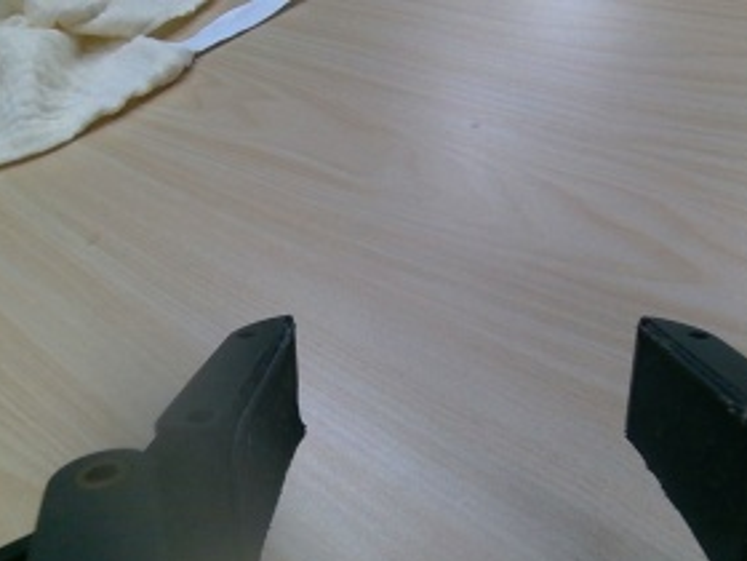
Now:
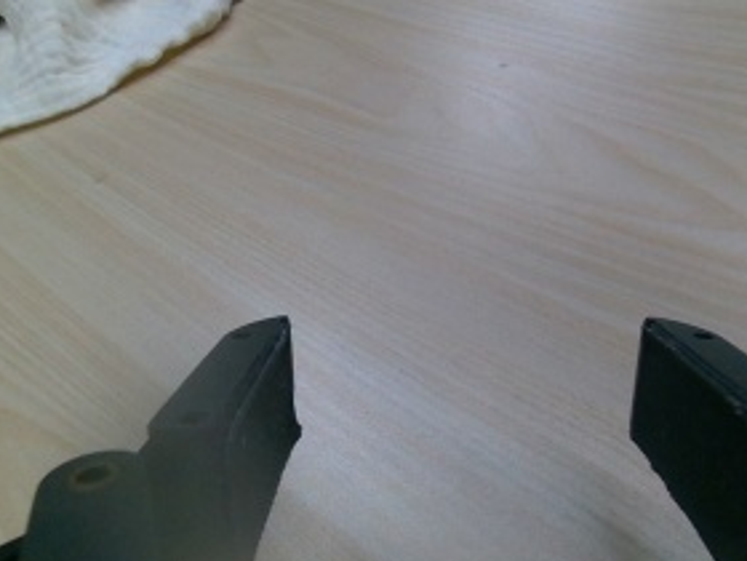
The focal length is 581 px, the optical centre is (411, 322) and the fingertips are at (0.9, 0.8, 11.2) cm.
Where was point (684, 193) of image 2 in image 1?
[644, 248]
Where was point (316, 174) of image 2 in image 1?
[292, 231]
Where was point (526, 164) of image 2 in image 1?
[497, 221]
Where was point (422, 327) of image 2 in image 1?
[399, 382]
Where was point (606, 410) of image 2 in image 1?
[572, 460]
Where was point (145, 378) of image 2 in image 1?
[134, 436]
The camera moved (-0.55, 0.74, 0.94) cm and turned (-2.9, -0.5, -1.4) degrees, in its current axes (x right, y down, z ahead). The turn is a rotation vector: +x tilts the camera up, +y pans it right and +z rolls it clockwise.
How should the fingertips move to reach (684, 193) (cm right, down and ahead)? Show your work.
In image 1: (644, 248)
Lens distortion: small
With the camera's turn undone = (644, 248) rotated by (2.9, 0.5, 1.4) degrees = (654, 223)
Parallax in x = 654 − 684 = -30 px
Pixels from centre = 654 − 411 = 243 px
Depth = (focal length × move right − pixels from centre × move ahead) ÷ parallax = (581 × (-0.55) − 243 × 0.94) ÷ (-30) = (-319.55 − 228.42) ÷ (-30) = -547.97 ÷ (-30) = 18.3 cm
Right of the camera = (x − centre x) × depth ÷ focal length = (684 − 411) × 18.3 ÷ 581 = 8.6 cm
Down from the camera = (y − centre y) × depth ÷ focal length = (193 − 322) × 18.3 ÷ 581 = -4.1 cm
Offset = (right, down, depth) − fingertips = (8.6, -4.1, 18.3) − (0.9, 0.8, 11.2) = (7.7, -4.9, 7.1) cm
Would the fingertips close on that exact spot? no
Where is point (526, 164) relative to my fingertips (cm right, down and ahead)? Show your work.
In image 1: (497, 221)
Lens distortion: small
With the camera's turn undone = (497, 221) rotated by (2.9, 0.5, 1.4) degrees = (506, 192)
Parallax in y = 192 − 164 = 28 px
Pixels from centre = 192 − 322 = -130 px
Depth = (focal length × move down − pixels from centre × move ahead) ÷ parallax = (581 × 0.74 − (-130) × 0.94) ÷ 28 = (429.94 − (-122.2)) ÷ 28 = 552.14 ÷ 28 = 19.7 cm
Right of the camera = (x − centre x) × depth ÷ focal length = (526 − 411) × 19.7 ÷ 581 = 3.9 cm
Down from the camera = (y − centre y) × depth ÷ focal length = (164 − 322) × 19.7 ÷ 581 = -5.4 cm
Offset = (right, down, depth) − fingertips = (3.9, -5.4, 19.7) − (0.9, 0.8, 11.2) = (3.0, -6.2, 8.5) cm
Would the fingertips close on that exact spot? no
